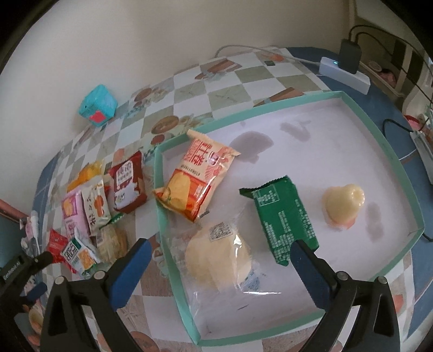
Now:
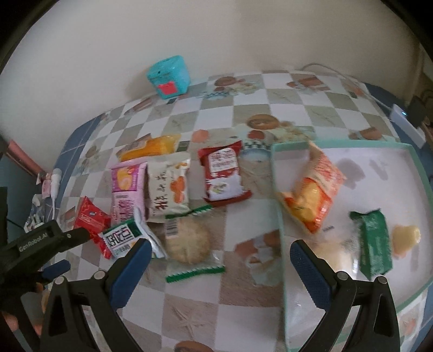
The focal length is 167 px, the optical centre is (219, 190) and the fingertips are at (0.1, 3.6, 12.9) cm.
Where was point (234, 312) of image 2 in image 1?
[154, 302]
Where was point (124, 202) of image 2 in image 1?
[71, 225]
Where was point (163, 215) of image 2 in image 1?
[96, 229]
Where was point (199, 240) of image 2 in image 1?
[113, 243]
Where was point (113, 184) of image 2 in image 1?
[63, 213]
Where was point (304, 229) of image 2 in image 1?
[185, 218]
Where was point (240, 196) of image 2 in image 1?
[135, 201]
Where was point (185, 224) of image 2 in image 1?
[105, 232]
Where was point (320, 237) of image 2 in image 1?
[200, 224]
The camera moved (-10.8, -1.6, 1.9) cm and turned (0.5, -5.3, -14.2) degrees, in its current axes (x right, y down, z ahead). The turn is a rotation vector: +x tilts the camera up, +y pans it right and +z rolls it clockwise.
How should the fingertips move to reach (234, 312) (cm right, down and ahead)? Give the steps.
Same point in image 1: (154, 302)
Lens distortion: too large to triangulate
Depth by eye ≈ 14.1 cm
Right of the camera ≈ 1.6 cm
Down from the camera ≈ 12.8 cm
From the fingertips = (right, down, depth) − fingertips = (1.6, 12.8, 14.1) − (0.1, 3.6, 12.9) = (1.5, 9.2, 1.2) cm
Would the fingertips close on that exact spot? no
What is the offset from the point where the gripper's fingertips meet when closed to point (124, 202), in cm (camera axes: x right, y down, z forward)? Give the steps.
Same point in image 1: (71, 225)
Lens distortion: too large to triangulate
Depth by eye ≈ 18.8 cm
Right of the camera ≈ -12.1 cm
Down from the camera ≈ 1.5 cm
From the fingertips = (right, down, depth) − fingertips = (-12.1, 1.5, 18.8) − (0.1, 3.6, 12.9) = (-12.2, -2.1, 5.9) cm
Would the fingertips close on that exact spot? no
